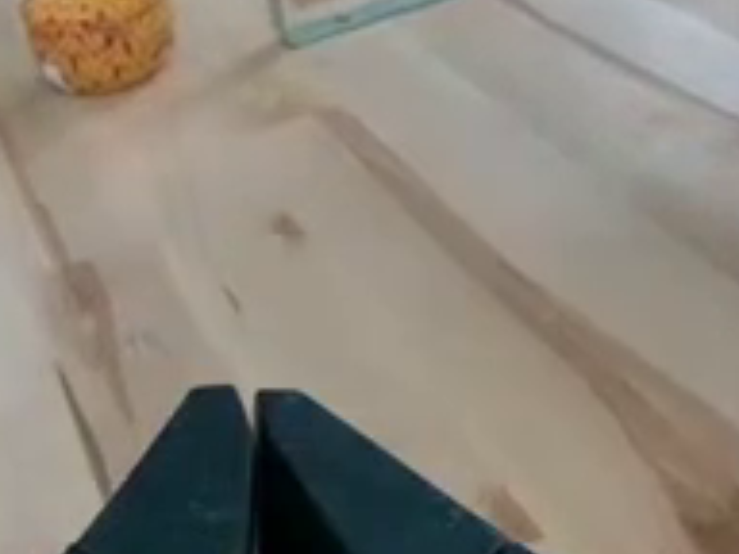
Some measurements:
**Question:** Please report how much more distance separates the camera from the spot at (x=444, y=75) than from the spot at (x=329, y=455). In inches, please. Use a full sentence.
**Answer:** Seen from the camera, the spot at (x=444, y=75) lies further off than the spot at (x=329, y=455) by about 15.2 inches.

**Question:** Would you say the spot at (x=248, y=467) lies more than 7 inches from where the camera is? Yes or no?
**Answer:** no

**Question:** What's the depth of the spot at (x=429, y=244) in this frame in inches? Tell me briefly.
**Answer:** The depth of the spot at (x=429, y=244) is 15.1 inches.

